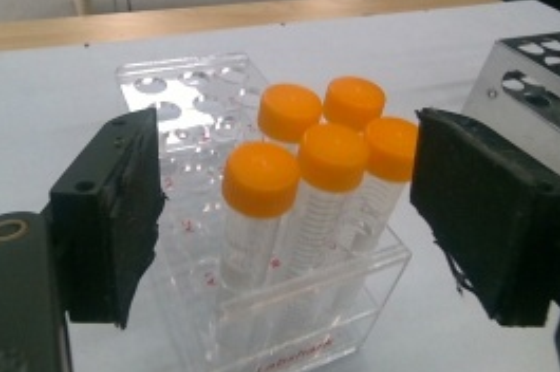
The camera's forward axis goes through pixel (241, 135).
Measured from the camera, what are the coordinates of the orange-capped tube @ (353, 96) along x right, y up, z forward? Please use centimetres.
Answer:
(3.9, 1.3, 15.9)
